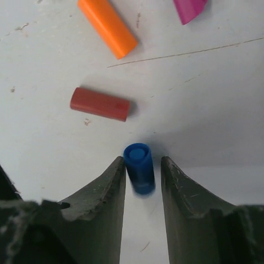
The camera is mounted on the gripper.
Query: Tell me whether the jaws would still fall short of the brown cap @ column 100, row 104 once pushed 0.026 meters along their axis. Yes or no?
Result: No
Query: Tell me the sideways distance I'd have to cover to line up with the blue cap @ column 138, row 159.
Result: Should be 0.002 meters left.
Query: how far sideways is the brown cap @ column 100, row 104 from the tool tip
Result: Best guess: 0.022 meters left.
